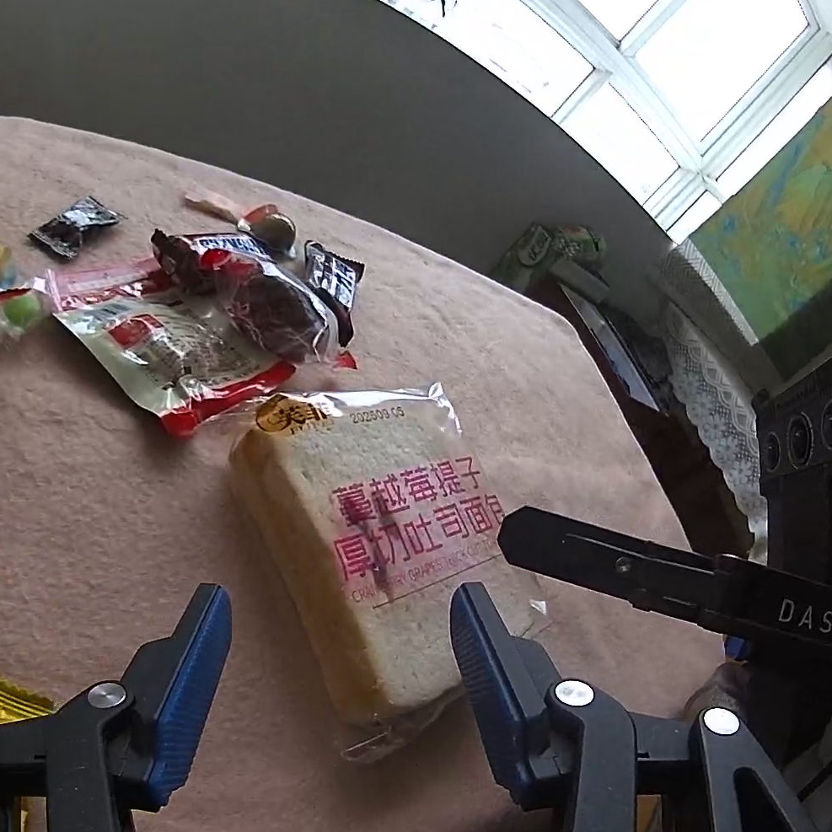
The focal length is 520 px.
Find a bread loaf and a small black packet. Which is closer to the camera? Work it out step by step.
Bread loaf: at (364, 491), depth ≈ 16.0 cm
Small black packet: at (74, 224), depth ≈ 20.3 cm
Compare the depths: 16.0 < 20.3
Closer: bread loaf
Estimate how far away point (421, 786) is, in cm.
14.7
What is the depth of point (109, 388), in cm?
17.5
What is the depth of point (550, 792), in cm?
6.3
